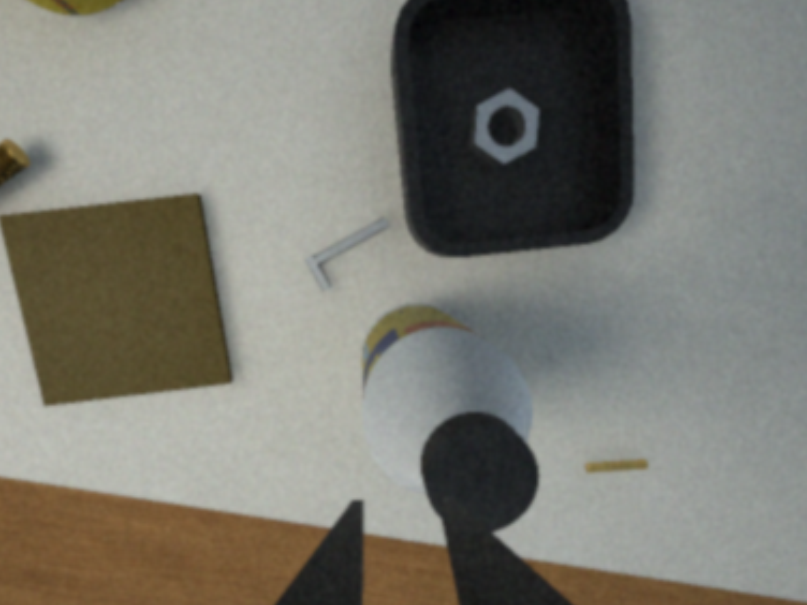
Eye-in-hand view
Horizontally, the bottle is offset from the gripper to the right.
Horizontally, the surface at 735,337 is offset from the gripper to the right.
Horizontally, the tray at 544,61 is offset from the gripper to the right.
Horizontally, the tile is offset from the gripper to the left.
Horizontally, the driver bit is offset from the gripper to the right.
Horizontally, the nut is offset from the gripper to the right.
Taken left-right from the claw, the hex key is located 2.3 centimetres left.
